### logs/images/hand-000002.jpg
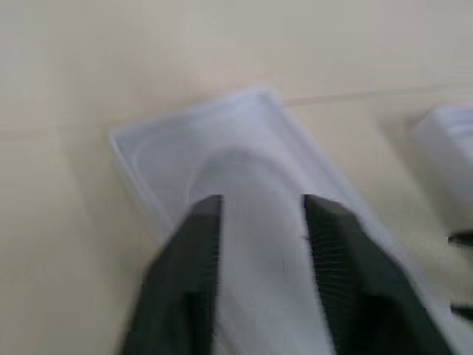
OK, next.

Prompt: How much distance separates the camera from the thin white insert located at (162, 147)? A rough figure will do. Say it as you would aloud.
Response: fifteen centimetres

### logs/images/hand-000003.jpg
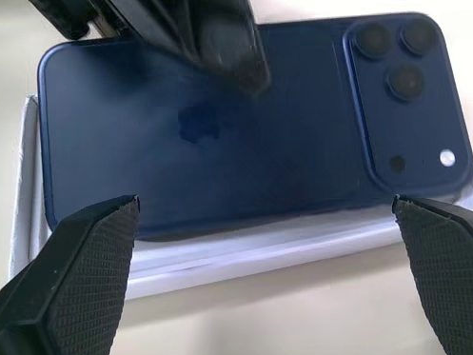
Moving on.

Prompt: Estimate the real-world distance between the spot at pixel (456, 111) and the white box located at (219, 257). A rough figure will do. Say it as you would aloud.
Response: eleven centimetres

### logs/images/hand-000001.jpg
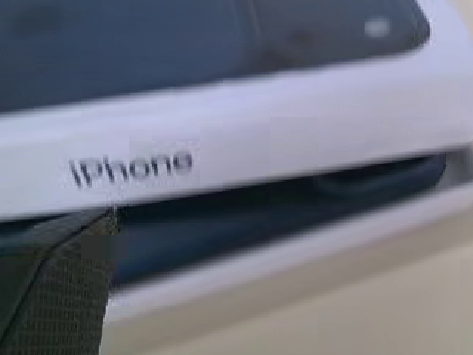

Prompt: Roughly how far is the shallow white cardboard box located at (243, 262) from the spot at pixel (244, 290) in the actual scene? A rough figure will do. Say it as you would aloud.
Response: one centimetre

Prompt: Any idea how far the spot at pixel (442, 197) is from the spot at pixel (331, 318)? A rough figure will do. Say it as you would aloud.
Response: five centimetres

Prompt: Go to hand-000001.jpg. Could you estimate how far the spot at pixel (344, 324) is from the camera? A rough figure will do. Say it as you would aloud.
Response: fifteen centimetres

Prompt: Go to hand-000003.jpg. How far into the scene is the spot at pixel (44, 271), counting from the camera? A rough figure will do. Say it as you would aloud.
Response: six centimetres

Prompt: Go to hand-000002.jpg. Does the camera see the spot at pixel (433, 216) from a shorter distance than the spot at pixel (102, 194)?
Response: no

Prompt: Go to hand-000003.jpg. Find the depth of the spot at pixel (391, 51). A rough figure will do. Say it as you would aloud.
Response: sixteen centimetres

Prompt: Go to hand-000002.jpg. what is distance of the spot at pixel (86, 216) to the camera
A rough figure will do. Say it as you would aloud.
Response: twelve centimetres

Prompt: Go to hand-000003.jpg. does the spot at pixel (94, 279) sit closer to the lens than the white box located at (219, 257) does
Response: yes

